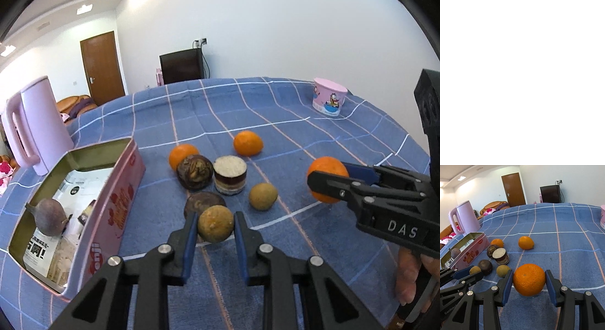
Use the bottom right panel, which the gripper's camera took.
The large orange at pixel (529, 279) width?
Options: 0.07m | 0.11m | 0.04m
0.04m
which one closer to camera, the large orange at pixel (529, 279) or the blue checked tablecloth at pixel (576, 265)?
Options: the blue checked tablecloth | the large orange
the large orange
